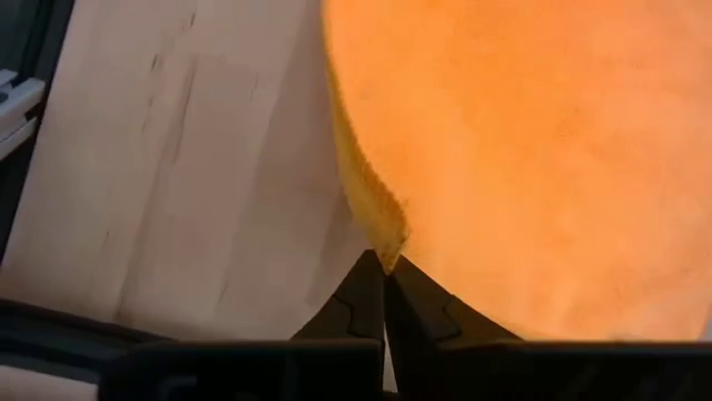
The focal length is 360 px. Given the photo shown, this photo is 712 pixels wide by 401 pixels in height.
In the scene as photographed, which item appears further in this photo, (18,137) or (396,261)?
(18,137)

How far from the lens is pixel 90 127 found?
0.172 m

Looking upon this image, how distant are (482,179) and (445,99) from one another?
44 mm

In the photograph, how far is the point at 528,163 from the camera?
0.186 metres

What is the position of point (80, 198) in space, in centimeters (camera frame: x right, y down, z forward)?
(-13.3, -0.2, 17.4)

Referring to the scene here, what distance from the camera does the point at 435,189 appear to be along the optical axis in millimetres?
179

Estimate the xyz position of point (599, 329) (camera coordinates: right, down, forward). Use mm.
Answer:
(129, 67, 190)

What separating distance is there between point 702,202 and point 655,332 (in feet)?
0.250

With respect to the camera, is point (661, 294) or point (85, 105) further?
point (661, 294)

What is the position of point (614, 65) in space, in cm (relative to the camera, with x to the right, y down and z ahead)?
(13.9, -7.3, 19.1)

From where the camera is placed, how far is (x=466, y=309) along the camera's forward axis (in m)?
0.070

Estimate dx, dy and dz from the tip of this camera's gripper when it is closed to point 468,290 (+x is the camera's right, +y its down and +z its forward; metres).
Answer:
(0.047, 0.026, 0.072)

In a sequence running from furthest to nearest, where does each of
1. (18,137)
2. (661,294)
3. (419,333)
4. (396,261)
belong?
1. (661,294)
2. (18,137)
3. (396,261)
4. (419,333)

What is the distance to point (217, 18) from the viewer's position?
175 mm

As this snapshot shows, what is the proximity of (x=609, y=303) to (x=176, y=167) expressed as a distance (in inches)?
9.27

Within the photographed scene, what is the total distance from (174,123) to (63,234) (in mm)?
76

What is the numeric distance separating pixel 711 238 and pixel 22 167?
14.06 inches

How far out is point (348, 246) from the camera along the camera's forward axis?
0.632 ft

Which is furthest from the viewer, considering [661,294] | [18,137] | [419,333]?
[661,294]

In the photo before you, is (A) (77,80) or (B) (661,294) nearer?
(A) (77,80)

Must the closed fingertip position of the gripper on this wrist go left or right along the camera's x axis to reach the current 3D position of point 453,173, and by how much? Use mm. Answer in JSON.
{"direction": "right", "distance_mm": 39}

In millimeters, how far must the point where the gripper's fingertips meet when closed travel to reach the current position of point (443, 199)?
80

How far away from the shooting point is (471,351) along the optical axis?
48mm

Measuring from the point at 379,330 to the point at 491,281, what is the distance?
5.41 inches

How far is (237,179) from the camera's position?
0.598ft

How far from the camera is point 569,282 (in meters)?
0.189

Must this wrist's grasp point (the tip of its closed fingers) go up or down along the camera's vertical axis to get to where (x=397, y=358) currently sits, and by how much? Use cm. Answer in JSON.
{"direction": "down", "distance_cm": 1.8}
